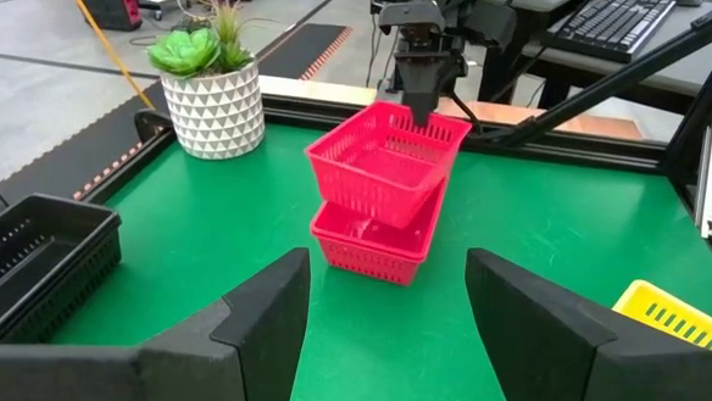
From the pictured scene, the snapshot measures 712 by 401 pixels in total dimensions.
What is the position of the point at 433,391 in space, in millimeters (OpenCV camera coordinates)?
(63, 156, 320)

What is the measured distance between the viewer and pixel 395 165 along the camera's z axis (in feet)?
1.485

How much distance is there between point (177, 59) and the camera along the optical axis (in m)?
0.489

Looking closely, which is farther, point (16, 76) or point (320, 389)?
point (16, 76)

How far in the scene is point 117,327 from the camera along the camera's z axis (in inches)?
14.28

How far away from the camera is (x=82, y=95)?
8.889 feet

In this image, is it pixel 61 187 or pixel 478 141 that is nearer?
pixel 478 141

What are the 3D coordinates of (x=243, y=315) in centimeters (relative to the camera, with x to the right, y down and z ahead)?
(-2.0, 2.0, 6.8)

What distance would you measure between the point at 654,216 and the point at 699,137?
4.83 inches

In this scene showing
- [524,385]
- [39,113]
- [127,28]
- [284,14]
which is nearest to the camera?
[524,385]

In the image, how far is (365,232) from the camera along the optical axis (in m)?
0.429

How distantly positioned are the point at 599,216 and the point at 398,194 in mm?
304

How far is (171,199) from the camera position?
0.504m

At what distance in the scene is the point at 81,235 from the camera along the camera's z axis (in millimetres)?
417

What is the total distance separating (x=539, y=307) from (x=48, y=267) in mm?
492

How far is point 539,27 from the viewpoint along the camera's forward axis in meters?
0.761

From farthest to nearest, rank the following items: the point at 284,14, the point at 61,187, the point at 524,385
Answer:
the point at 284,14 > the point at 61,187 > the point at 524,385

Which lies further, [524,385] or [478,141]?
[478,141]

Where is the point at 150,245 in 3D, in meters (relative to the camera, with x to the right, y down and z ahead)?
(-0.234, 0.051, 0.442)

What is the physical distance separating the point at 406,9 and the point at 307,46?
3237 millimetres

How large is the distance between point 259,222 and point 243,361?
0.425 m

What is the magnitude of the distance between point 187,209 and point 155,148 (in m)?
0.150

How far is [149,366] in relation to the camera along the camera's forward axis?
0.127 ft
